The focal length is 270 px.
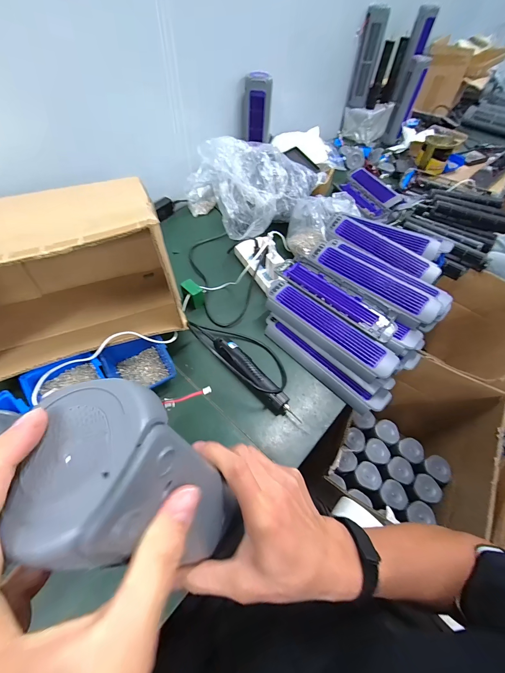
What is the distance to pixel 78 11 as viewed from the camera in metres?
0.629

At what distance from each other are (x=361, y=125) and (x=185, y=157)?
98.5 cm

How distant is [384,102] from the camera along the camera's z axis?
1350mm

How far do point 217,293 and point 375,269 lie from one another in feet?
1.306

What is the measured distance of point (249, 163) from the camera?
74.2 centimetres

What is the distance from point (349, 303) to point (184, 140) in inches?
28.78

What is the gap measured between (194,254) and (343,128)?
1.213 m

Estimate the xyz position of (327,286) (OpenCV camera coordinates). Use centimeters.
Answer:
(17.0, -11.3, 61.7)

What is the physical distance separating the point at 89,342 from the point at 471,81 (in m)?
2.440

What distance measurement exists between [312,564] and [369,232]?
74.1cm

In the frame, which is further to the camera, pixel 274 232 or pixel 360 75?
pixel 360 75

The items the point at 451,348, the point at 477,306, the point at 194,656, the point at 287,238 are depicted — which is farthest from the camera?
the point at 451,348

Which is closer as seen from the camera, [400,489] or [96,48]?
[96,48]

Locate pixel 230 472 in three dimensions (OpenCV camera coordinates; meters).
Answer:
(-0.018, 0.107, 0.214)

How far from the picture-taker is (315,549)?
9.04 inches

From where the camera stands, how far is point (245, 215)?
0.837 metres

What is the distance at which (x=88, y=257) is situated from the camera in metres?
0.661

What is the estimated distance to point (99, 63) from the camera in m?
0.675

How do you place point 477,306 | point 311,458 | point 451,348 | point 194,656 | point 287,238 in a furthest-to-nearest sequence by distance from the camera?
point 451,348 > point 477,306 > point 287,238 > point 311,458 > point 194,656

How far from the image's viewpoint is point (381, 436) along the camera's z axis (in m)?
0.928

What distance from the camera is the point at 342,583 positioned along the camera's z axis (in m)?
0.232

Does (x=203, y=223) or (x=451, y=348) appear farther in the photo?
(x=451, y=348)

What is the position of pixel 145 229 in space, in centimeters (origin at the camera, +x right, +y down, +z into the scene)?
(-16.1, -16.0, 40.7)
